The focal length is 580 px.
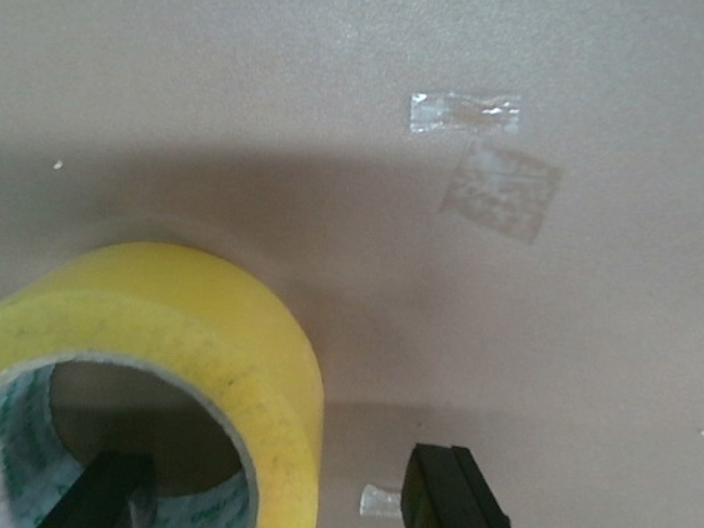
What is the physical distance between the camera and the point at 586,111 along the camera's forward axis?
165mm

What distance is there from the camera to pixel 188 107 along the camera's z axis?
0.162 metres

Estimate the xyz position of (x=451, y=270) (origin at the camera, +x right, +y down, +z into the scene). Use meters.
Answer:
(0.030, 0.002, 0.176)

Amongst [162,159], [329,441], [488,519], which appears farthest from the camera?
[329,441]

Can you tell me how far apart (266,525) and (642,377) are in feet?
0.417

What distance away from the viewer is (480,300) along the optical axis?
178 mm

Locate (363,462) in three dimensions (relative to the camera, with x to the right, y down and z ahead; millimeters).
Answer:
(4, 67, 192)

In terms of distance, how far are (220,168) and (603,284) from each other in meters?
0.120

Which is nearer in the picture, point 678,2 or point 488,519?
point 488,519

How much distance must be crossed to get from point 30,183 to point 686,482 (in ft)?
0.763

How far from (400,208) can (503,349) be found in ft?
0.183

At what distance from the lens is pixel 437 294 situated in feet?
0.582

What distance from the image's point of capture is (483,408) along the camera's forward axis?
0.188 metres

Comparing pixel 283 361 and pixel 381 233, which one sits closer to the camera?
pixel 283 361

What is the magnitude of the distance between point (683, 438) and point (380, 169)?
0.440 ft

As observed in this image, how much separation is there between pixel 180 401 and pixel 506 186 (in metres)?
0.122

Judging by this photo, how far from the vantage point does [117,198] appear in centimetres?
16.8

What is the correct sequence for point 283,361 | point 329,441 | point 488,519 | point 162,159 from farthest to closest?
point 329,441 > point 162,159 > point 283,361 > point 488,519

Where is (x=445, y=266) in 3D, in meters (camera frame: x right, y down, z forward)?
(0.028, 0.001, 0.175)

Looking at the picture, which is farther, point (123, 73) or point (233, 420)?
point (123, 73)

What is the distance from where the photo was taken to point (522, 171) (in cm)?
16.8

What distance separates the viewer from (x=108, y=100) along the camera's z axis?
0.160 metres

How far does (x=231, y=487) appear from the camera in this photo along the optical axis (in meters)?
0.183
